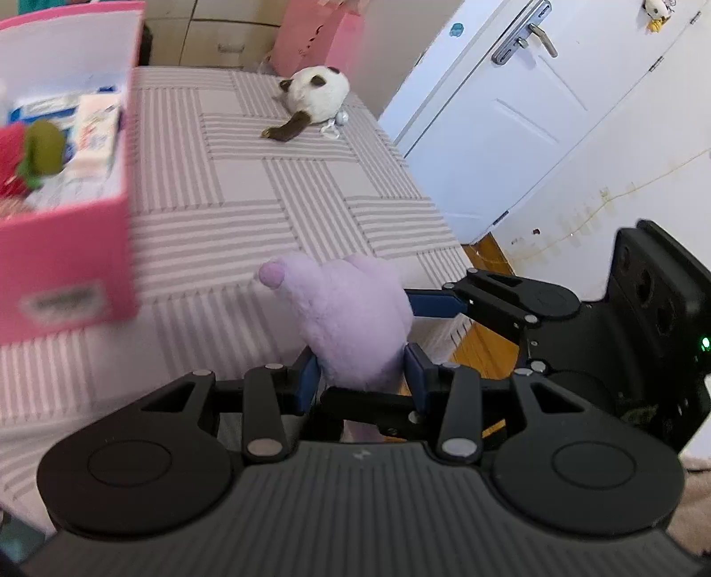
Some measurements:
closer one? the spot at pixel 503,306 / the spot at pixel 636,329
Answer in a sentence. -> Pretty sure it's the spot at pixel 636,329.
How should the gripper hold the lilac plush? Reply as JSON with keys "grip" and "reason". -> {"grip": "gentle but secure", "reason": "it is soft and squashes easily"}
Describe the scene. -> A black gripper holds a soft lilac plush above a surface covered with a striped, patchwork-patterned cloth. An open pink box with assorted items is on the left, and a white and brown plush lies farther back near a pink bag. A white door with a metal handle is on the right.
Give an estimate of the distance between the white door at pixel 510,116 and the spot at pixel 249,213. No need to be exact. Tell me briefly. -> Approximately 873 millimetres.
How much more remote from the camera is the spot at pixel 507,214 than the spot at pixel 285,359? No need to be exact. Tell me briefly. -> Approximately 1247 millimetres.
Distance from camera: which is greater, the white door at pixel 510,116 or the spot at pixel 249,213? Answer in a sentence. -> The white door sits farther back.
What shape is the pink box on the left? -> Rectangular, with an open top
